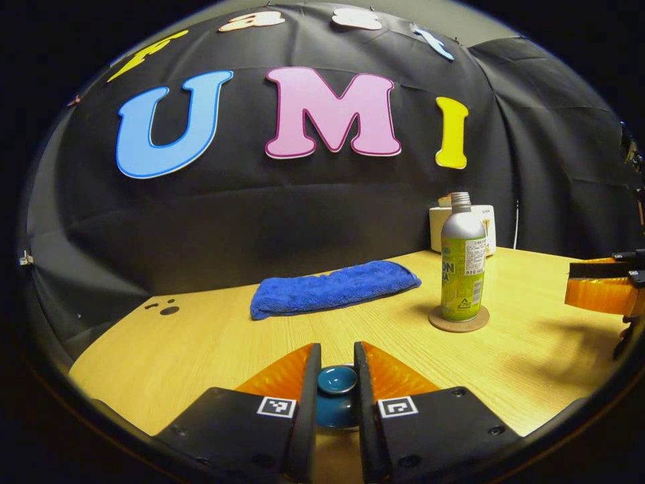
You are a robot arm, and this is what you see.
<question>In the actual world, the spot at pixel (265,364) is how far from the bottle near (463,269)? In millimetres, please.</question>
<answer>286 millimetres</answer>
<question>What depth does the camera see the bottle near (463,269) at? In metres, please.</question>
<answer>0.220 metres</answer>
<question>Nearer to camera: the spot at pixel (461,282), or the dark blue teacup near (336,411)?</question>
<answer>the dark blue teacup near (336,411)</answer>
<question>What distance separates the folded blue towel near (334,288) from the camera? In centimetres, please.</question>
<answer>42.6 centimetres</answer>
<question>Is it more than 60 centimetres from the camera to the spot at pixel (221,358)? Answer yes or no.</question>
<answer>no</answer>
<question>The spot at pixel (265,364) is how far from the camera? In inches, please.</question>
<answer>9.0 inches</answer>
